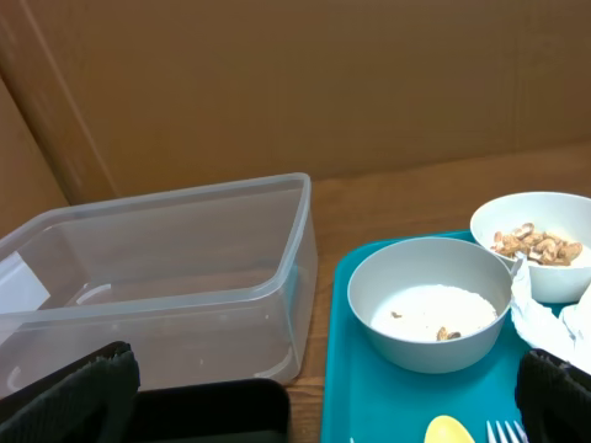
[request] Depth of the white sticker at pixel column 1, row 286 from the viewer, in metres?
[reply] 0.411
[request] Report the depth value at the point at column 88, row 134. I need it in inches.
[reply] 27.5
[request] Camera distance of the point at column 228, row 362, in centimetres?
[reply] 29.9
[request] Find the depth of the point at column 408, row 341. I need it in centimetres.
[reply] 24.4
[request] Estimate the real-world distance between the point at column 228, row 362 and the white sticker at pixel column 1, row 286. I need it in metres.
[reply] 0.264
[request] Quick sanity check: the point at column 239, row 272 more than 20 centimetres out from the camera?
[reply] yes
